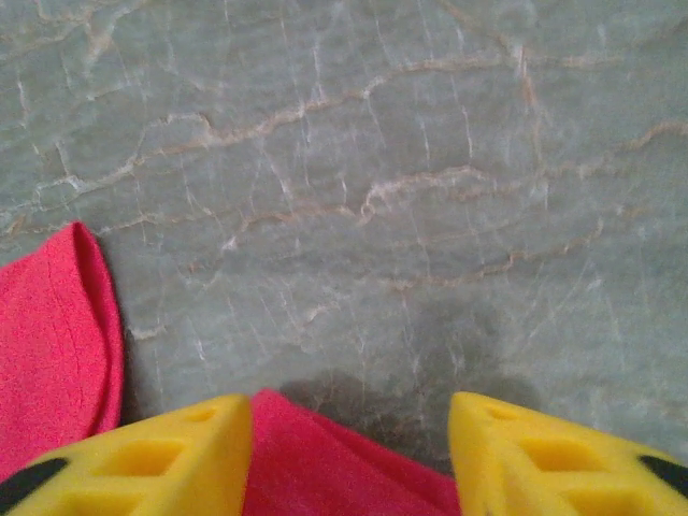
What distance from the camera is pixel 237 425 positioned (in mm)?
83

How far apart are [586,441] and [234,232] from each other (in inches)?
4.51

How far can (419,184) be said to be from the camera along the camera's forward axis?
0.132m

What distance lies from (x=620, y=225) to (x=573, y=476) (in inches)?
3.29

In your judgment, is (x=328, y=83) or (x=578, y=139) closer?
(x=578, y=139)

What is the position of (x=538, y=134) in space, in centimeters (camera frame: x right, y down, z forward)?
(5.8, -3.6, 12.7)

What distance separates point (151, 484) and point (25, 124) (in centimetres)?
18.1

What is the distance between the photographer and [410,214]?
0.430 ft

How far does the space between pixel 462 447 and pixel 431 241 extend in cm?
6.1

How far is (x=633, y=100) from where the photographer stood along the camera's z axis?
0.404 feet

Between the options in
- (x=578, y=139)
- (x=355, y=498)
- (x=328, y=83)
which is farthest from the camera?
(x=328, y=83)

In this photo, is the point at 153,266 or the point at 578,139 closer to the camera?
the point at 578,139

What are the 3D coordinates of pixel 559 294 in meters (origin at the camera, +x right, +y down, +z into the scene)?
(0.059, 0.011, 0.117)

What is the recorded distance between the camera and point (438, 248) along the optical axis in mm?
127

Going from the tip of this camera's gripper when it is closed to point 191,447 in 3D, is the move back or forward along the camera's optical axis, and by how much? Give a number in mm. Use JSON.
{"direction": "back", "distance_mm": 26}

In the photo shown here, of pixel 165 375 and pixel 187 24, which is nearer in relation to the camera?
pixel 165 375

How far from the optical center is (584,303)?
11.6 cm

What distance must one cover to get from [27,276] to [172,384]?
7.0 centimetres

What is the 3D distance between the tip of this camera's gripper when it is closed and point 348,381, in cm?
3.2

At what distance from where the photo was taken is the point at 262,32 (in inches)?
6.18

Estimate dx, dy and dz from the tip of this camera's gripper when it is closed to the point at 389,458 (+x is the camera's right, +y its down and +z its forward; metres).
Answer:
(0.010, 0.016, 0.012)

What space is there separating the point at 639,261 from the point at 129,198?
168 millimetres

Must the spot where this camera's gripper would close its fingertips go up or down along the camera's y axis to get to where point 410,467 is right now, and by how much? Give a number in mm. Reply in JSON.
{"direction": "down", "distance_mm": 18}

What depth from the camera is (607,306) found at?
0.114 m

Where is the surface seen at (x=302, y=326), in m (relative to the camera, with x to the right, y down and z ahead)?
(-0.014, 0.022, 0.132)

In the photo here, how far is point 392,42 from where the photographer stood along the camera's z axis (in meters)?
0.144

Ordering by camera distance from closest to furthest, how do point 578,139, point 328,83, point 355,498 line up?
point 355,498 → point 578,139 → point 328,83
